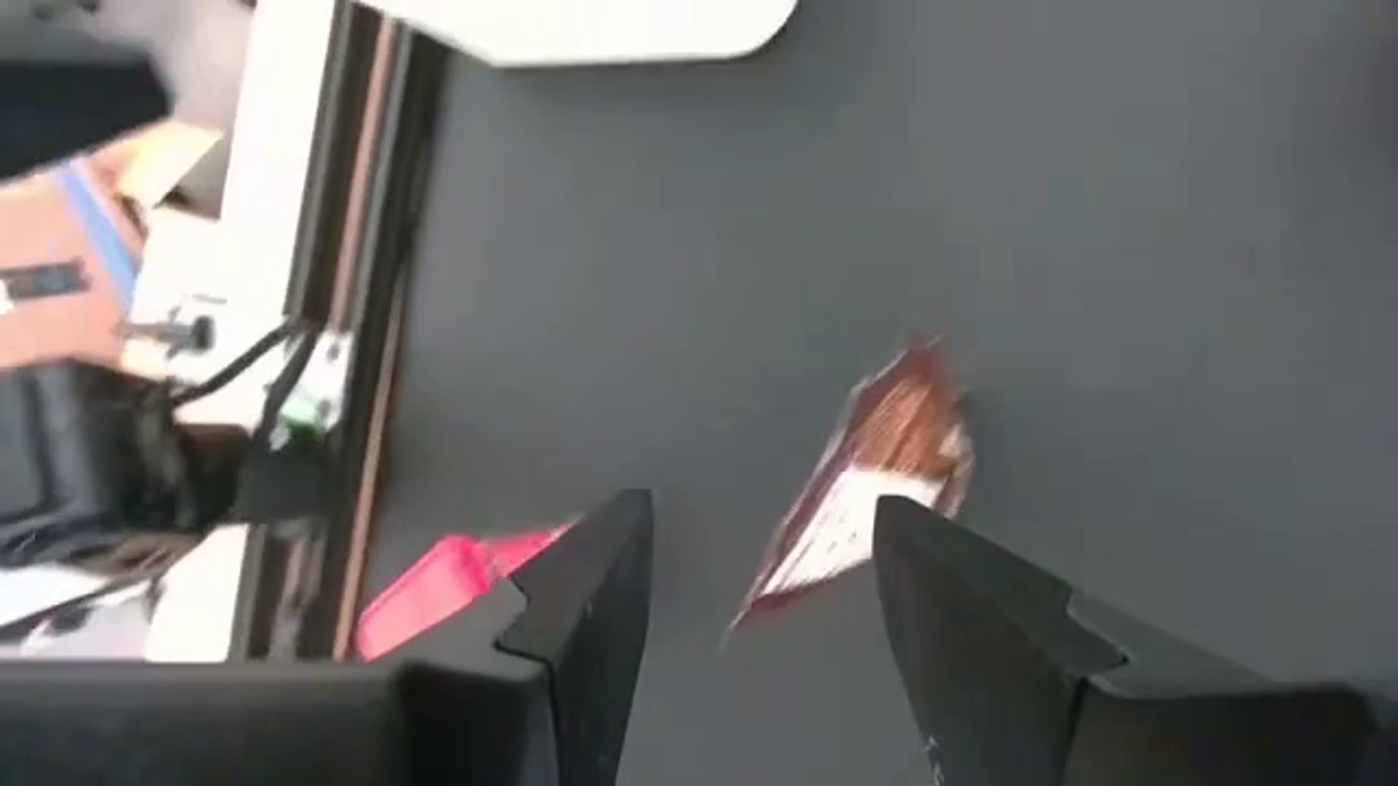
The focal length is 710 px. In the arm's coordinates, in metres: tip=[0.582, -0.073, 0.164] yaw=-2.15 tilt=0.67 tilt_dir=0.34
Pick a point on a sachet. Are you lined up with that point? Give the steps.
Sachet: at (861, 472)
Where the gripper would land if lowered straight down: (982, 460)
Offset right in the image ≈ -0.004 m
Offset up in the image ≈ 0.003 m
Image right, in the arm's axes = (cos(yaw), sin(yaw)) = (cos(-2.15), sin(-2.15)) = (-0.547, -0.837)
Image up, in the arm's axes = (-sin(yaw), cos(yaw)) = (0.837, -0.547)
Move = offset right · image right + offset up · image up = -0.004 · (-0.547, -0.837) + 0.003 · (0.837, -0.547) = (0.005, 0.002) m
New position = tip + move = (0.582, -0.073) + (0.005, 0.002) = (0.587, -0.071) m
Length of the move = √(0.005² + 0.002²) = 0.005 m
Lined up (within 0.02 m)? 0.005 < 0.02, so yes
